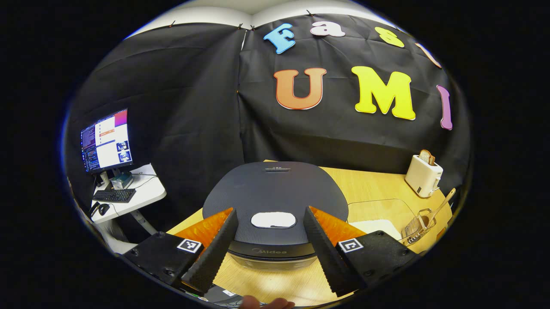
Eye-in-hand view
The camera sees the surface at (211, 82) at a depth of 68.7 centimeters.
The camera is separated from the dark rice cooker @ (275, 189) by 21.4 centimeters.
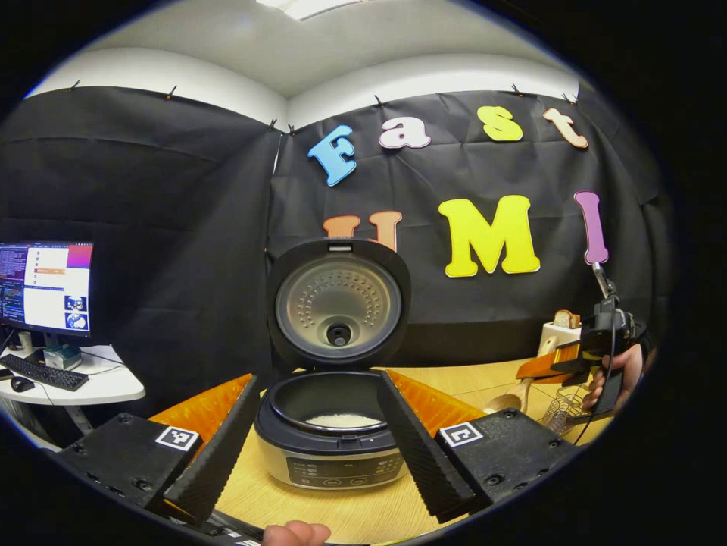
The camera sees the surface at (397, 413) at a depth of 10.5 centimeters.
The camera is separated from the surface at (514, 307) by 65.7 centimeters.
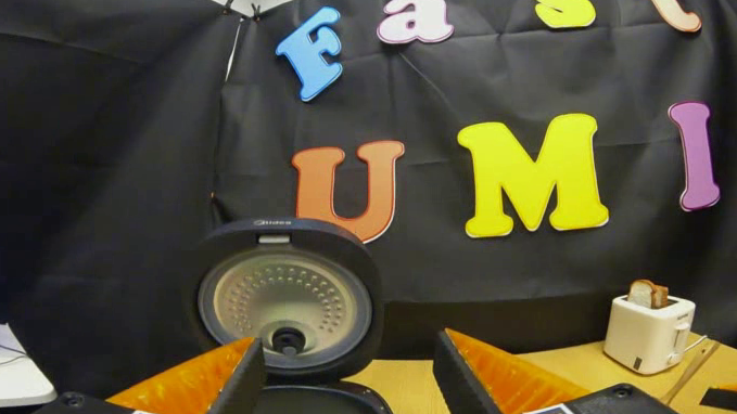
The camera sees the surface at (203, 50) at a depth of 94.7 centimeters.
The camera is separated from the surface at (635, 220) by 58.6 centimeters.
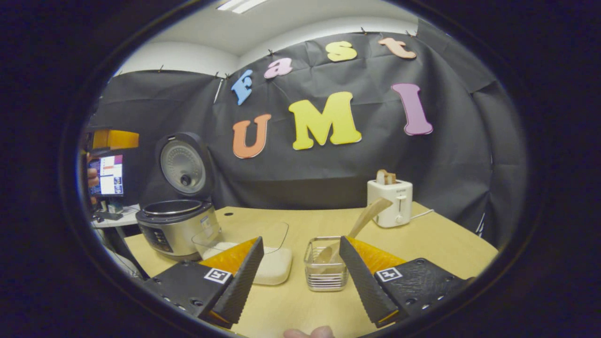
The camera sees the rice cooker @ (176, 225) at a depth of 24.5 centimeters.
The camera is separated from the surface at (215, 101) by 111.9 centimeters.
